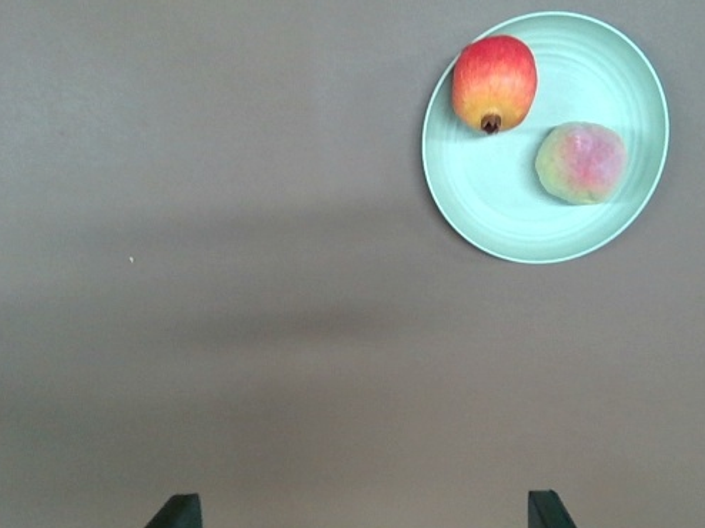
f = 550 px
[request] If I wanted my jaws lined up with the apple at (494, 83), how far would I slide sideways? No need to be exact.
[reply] 9 cm right to line up with the apple at (494, 83).
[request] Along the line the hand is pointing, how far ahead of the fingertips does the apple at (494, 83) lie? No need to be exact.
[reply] The apple at (494, 83) is 31 cm ahead.
